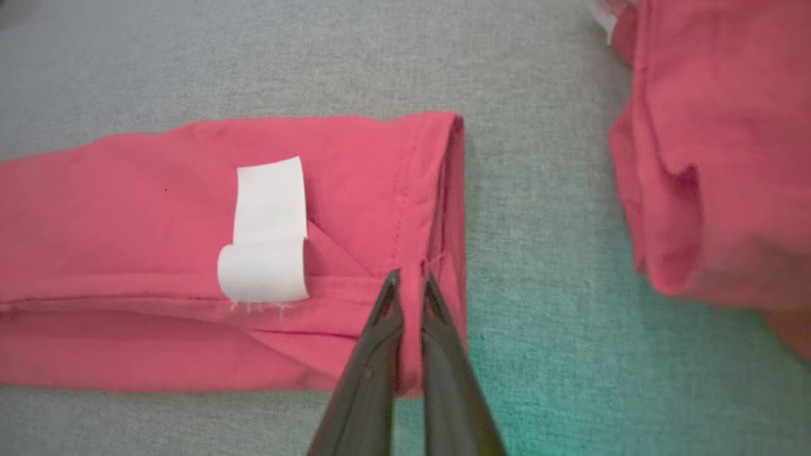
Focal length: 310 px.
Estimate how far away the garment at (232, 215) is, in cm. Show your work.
Physical size ≈ 12.0 cm
Edges: (232, 120), (232, 389)
Apparent size = 389 - 120 = 269 px
Distance from the camera = focal length × physical size / apparent size = 310 × 12.0 / 269 = 13.8 cm
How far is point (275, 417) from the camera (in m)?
0.124
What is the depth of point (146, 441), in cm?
13.5
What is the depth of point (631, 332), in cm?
10.6
